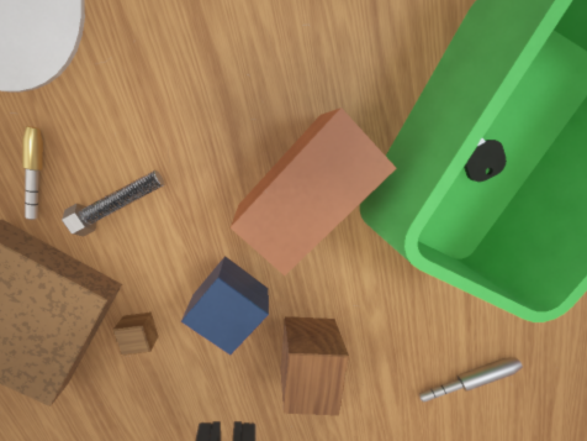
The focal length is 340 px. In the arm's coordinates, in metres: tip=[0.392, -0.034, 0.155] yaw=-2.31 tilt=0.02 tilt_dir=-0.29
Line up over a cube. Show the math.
Cube: pixel (227, 306)
Spot straight below the gripper: (243, 305)
Error right in the image ≈ -0.009 m
Error up in the image ≈ -0.001 m
Image right, in the arm's axes = (cos(yaw), sin(yaw)) = (cos(-2.31), sin(-2.31)) = (-0.674, -0.739)
Image up, in the arm's axes = (-sin(yaw), cos(yaw)) = (0.739, -0.674)
Move = error right · image right + error up · image up = -0.009 · (-0.674, -0.739) + (-0.001) · (0.739, -0.674) = (0.005, 0.007) m
Target = tip + move = (0.392, -0.034) + (0.005, 0.007) = (0.397, -0.027) m
Distance to move = √(0.005² + 0.007²) = 0.009 m
Lined up to begin with (within 0.02 m)? 0.009 < 0.02, so yes
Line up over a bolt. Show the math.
Bolt: pixel (88, 216)
Spot straight below the gripper: (243, 305)
Error right in the image ≈ -0.089 m
Error up in the image ≈ 0.044 m
Image right, in the arm's axes = (cos(yaw), sin(yaw)) = (cos(-2.31), sin(-2.31)) = (-0.674, -0.739)
Image up, in the arm's axes = (-sin(yaw), cos(yaw)) = (0.739, -0.674)
Move = error right · image right + error up · image up = -0.089 · (-0.674, -0.739) + 0.044 · (0.739, -0.674) = (0.093, 0.036) m
Target = tip + move = (0.392, -0.034) + (0.093, 0.036) = (0.485, 0.002) m
Distance to move = √(0.093² + 0.036²) = 0.100 m
Lined up to begin with (within 0.02 m)? 0.100 ≥ 0.02, so no
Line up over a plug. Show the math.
Plug: pixel (32, 169)
Spot straight below the gripper: (243, 305)
Error right in the image ≈ -0.118 m
Error up in the image ≈ 0.068 m
Image right, in the arm's axes = (cos(yaw), sin(yaw)) = (cos(-2.31), sin(-2.31)) = (-0.674, -0.739)
Image up, in the arm's axes = (-sin(yaw), cos(yaw)) = (0.739, -0.674)
Move = error right · image right + error up · image up = -0.118 · (-0.674, -0.739) + 0.068 · (0.739, -0.674) = (0.130, 0.041) m
Target = tip + move = (0.392, -0.034) + (0.130, 0.041) = (0.522, 0.007) m
Distance to move = √(0.130² + 0.041²) = 0.136 m
Lined up to begin with (within 0.02 m)? 0.136 ≥ 0.02, so no
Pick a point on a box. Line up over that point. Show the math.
Box: pixel (21, 311)
Spot straight below the gripper: (243, 305)
Error right in the image ≈ -0.132 m
Error up in the image ≈ -0.011 m
Image right, in the arm's axes = (cos(yaw), sin(yaw)) = (cos(-2.31), sin(-2.31)) = (-0.674, -0.739)
Image up, in the arm's axes = (-sin(yaw), cos(yaw)) = (0.739, -0.674)
Move = error right · image right + error up · image up = -0.132 · (-0.674, -0.739) + (-0.011) · (0.739, -0.674) = (0.081, 0.105) m
Target = tip + move = (0.392, -0.034) + (0.081, 0.105) = (0.473, 0.071) m
Distance to move = √(0.081² + 0.105²) = 0.133 m
Lined up to begin with (within 0.02 m)? 0.133 ≥ 0.02, so no
